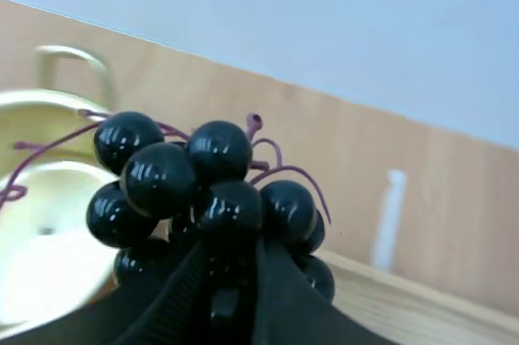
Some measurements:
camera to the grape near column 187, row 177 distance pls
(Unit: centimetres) Somewhere near 11.1cm.
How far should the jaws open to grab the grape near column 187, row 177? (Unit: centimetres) About 1.9cm.
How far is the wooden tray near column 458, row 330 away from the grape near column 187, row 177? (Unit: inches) Best guess: 9.0in.
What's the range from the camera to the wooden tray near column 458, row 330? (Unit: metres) Looks like 0.253m.
